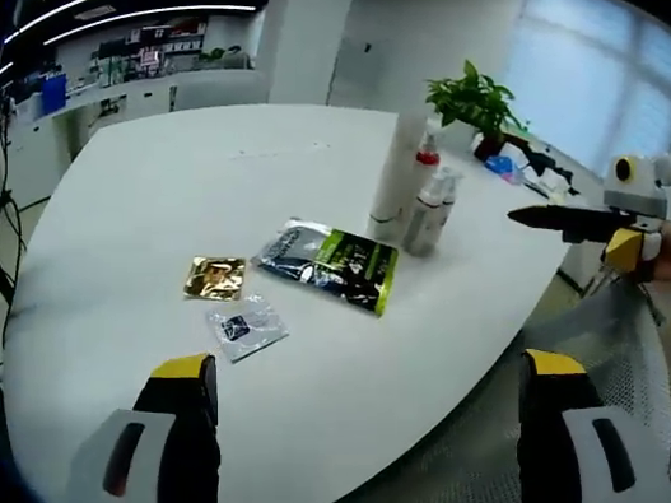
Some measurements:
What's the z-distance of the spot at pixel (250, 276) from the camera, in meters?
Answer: The camera is 0.290 m from the spot at pixel (250, 276).
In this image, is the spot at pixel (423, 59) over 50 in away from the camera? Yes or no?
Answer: Yes
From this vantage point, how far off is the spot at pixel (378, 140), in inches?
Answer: About 31.6 in.
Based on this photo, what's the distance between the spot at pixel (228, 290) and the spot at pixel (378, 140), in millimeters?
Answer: 709 mm
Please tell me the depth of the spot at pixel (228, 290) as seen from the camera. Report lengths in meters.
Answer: The spot at pixel (228, 290) sits about 0.269 m away.
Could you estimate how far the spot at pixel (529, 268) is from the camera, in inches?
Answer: Roughly 15.6 in.
